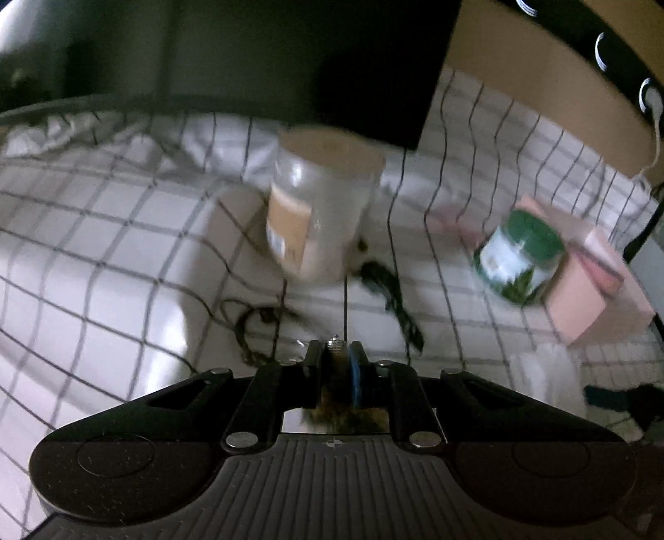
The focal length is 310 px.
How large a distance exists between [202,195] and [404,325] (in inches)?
7.22

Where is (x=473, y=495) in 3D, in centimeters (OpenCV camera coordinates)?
(2.5, 3.9, 4.1)

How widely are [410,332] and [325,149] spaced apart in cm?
14.5

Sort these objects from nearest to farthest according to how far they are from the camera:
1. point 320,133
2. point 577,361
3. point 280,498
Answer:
1. point 280,498
2. point 320,133
3. point 577,361

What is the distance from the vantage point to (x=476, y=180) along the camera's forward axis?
35.0cm

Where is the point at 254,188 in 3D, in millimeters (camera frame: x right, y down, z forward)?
(-70, -76, 250)

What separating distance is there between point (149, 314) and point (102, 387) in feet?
0.189

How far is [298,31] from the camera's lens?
19.0 cm

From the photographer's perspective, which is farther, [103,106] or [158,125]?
[158,125]

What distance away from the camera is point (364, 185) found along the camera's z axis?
18.4 cm

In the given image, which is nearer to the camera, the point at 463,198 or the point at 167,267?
the point at 167,267

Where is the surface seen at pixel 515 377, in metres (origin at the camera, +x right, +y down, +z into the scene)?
(0.152, 0.086, 0.220)

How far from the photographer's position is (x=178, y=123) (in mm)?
305

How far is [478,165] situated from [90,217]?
41.8 centimetres

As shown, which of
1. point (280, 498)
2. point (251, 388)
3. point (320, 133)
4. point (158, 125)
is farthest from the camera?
point (158, 125)

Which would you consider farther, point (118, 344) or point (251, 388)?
point (118, 344)

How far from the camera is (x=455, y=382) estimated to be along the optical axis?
84 millimetres

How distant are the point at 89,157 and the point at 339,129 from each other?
0.267m

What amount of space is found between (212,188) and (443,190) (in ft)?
0.834

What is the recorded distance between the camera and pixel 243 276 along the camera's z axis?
0.223 m

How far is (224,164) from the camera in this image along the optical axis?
310mm

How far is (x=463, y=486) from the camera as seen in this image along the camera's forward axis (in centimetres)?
4.4

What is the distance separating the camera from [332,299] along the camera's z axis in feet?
0.778
